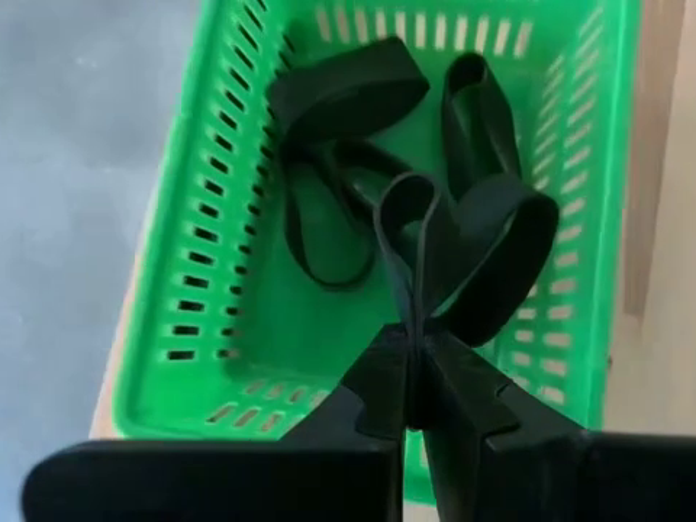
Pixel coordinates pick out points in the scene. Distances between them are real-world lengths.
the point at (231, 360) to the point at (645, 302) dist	0.14 meters
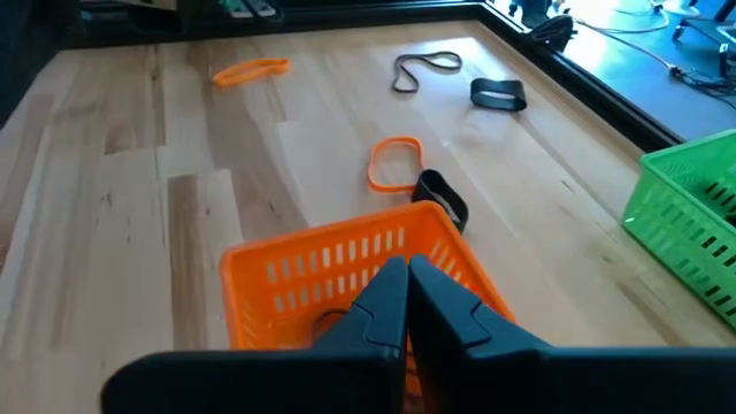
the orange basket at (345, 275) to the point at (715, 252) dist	0.22 meters
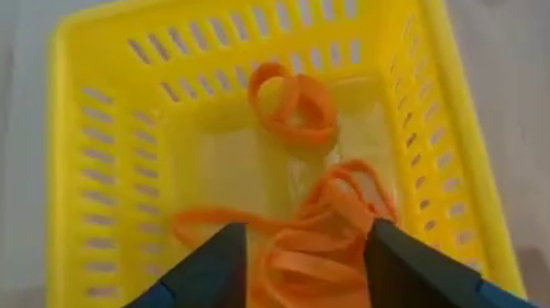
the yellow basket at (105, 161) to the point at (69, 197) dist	0.02 meters
